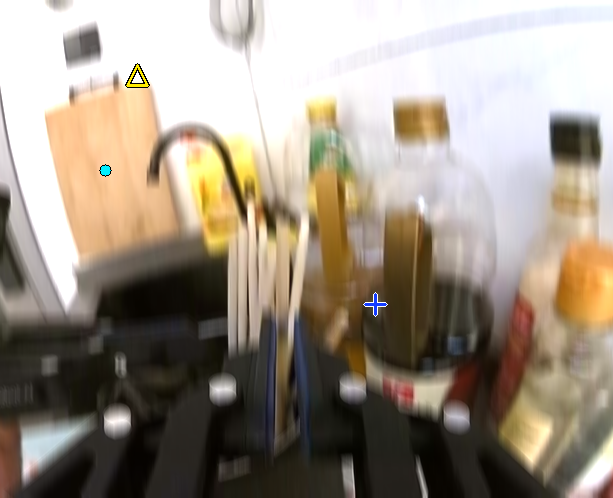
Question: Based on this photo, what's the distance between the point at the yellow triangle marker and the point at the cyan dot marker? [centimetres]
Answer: about 22.5 cm

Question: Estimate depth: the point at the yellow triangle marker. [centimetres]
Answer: about 61.0 cm

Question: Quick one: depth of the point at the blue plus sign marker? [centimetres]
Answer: about 24.8 cm

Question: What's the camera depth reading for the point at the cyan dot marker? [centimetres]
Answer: about 62.8 cm

